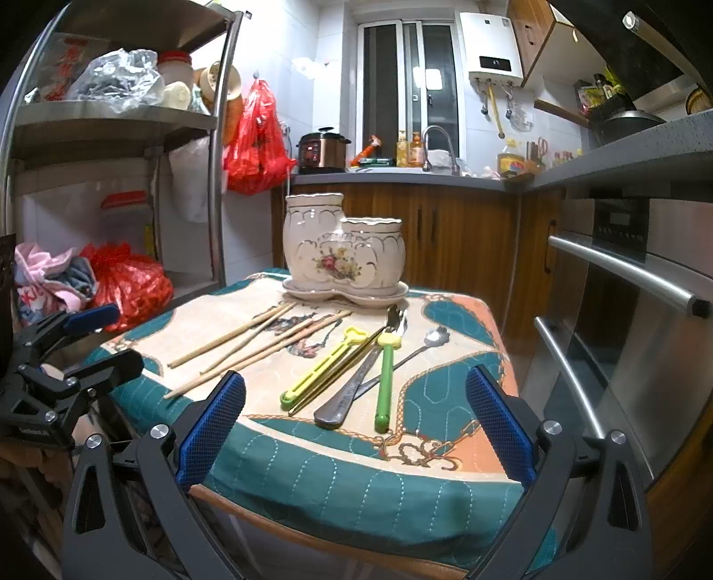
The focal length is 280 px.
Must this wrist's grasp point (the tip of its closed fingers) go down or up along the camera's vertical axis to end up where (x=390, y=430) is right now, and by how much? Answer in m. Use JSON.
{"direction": "down", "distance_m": 0.052}

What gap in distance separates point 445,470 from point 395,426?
47mm

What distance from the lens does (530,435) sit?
2.41 inches

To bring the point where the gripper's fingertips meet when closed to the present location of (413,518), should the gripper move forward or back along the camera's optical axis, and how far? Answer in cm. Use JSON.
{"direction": "back", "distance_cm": 2.4}

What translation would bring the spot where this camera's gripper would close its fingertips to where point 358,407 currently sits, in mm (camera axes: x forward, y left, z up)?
(57, 0, -44)

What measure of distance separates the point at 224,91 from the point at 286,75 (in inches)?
41.02

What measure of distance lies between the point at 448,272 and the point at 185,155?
1.106 meters

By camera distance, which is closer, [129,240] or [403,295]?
[403,295]

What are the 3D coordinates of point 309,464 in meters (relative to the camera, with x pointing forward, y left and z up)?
(0.135, 0.027, -0.097)

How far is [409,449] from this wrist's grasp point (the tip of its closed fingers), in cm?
6.8

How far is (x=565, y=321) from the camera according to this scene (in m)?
0.494

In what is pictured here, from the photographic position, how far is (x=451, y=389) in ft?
0.670

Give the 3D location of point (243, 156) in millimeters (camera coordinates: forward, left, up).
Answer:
(990, 481, 588)

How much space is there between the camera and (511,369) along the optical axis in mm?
230

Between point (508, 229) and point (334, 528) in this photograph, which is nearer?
point (334, 528)

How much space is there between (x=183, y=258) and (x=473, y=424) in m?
1.047

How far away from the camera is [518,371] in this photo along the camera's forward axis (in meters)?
0.810

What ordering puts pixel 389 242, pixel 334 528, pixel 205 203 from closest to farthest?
pixel 334 528, pixel 389 242, pixel 205 203

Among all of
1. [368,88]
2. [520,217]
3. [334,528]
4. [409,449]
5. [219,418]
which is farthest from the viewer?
[368,88]

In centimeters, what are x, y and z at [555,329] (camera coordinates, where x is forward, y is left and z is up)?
(54.4, -48.8, -8.5)

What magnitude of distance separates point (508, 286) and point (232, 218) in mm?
1274

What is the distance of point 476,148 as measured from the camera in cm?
140.8

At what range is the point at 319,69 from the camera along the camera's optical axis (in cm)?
142.3

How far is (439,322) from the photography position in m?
0.329

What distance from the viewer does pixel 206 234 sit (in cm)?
97.1

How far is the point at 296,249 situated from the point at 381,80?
196.9 cm

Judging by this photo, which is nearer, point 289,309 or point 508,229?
point 289,309
